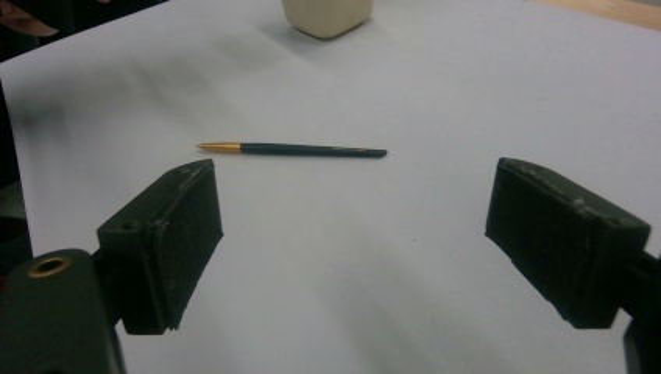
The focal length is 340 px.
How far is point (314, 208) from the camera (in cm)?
21.6
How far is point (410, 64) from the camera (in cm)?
31.0
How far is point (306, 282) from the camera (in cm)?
18.3
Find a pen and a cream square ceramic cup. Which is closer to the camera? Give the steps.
Pen: pixel (251, 148), depth ~ 25.5 cm
Cream square ceramic cup: pixel (325, 19), depth ~ 33.9 cm
Comparison: 25.5 < 33.9
Answer: pen
